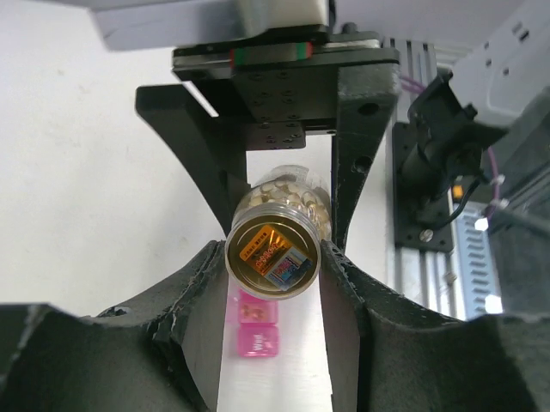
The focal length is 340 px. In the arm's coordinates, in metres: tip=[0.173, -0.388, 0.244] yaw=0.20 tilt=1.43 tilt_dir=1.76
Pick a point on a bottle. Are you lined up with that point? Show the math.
Bottle: pixel (281, 221)
Going straight down, the gripper lands at: (275, 250)
Error right in the picture ≈ 0.001 m
Error up in the picture ≈ 0.003 m
Picture right, in the arm's axes = (cos(yaw), sin(yaw)) = (cos(0.20), sin(0.20)) = (0.980, 0.199)
Picture up, in the arm's axes = (-sin(yaw), cos(yaw)) = (-0.199, 0.980)
Move = error right · picture right + error up · picture up = 0.001 · (0.980, 0.199) + 0.003 · (-0.199, 0.980) = (0.000, 0.003) m
Goal = tip + move = (0.173, -0.388) + (0.000, 0.003) = (0.173, -0.385) m
Length of the move = √(0.000² + 0.003²) = 0.003 m
Lined up (within 0.02 m)? 0.003 < 0.02, so yes
